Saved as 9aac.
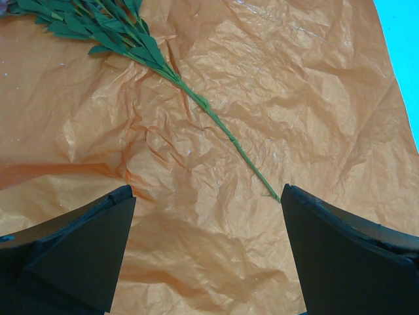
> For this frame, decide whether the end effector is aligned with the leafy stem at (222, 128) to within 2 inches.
Nope.
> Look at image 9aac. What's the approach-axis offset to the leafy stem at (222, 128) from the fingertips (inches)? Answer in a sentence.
The fingertips would draw even with the leafy stem at (222, 128) after a forward move of 6.2 inches.
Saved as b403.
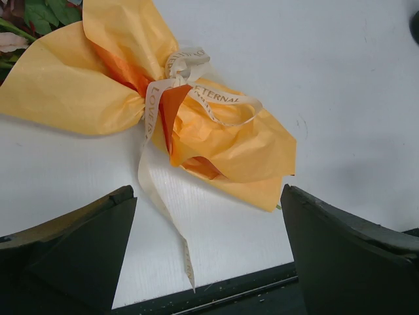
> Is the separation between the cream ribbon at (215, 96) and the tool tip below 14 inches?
Yep.
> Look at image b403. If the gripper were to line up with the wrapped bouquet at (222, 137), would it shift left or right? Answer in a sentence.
The wrapped bouquet at (222, 137) lies to the gripper's right.
